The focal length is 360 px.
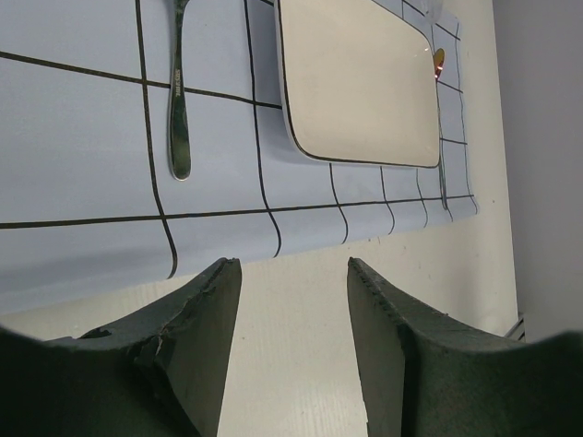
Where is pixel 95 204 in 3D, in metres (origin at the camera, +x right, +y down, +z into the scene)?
(-0.103, -0.007, 0.189)

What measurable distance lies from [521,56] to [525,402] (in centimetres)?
87.2

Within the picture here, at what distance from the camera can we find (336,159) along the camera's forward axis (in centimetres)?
28.8

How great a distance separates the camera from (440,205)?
0.48 metres

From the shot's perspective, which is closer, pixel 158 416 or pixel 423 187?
pixel 158 416

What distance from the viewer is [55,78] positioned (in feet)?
0.59

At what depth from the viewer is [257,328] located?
0.26m

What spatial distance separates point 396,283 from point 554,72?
0.59m

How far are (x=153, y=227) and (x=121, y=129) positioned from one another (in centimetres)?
5.7

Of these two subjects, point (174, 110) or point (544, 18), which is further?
point (544, 18)

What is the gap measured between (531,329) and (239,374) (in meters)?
0.76

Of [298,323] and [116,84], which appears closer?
[116,84]

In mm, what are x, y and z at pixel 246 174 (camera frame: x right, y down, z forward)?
(-32, -31, 260)

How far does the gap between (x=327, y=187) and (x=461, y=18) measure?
0.47 meters

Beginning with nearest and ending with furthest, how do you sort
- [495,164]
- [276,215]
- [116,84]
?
[116,84] < [276,215] < [495,164]

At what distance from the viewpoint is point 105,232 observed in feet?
0.62

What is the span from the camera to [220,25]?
0.826 ft

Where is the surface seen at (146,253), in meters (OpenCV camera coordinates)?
(-0.081, 0.019, 0.200)

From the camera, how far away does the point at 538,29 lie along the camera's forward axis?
694 mm

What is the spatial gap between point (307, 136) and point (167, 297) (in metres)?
0.21

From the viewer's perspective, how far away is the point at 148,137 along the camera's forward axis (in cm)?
21.2

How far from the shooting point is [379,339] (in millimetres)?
91

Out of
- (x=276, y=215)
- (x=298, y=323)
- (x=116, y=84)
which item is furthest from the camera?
(x=298, y=323)
